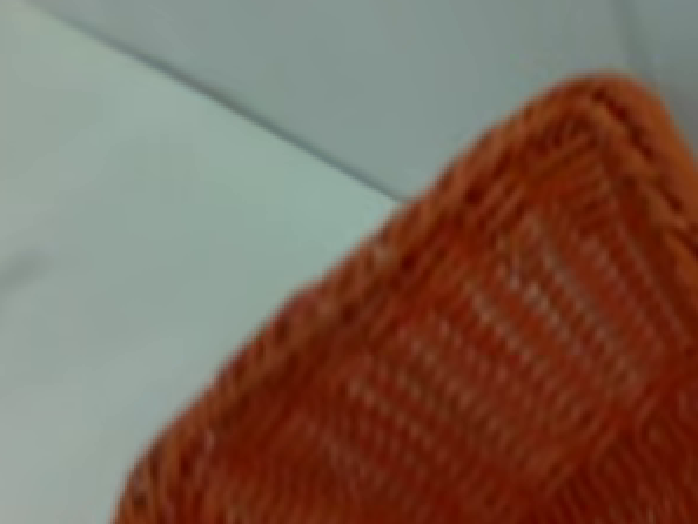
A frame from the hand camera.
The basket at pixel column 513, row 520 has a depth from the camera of 42 cm.
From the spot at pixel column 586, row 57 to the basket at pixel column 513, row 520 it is 14 cm.
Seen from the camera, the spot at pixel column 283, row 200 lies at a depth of 62 cm.
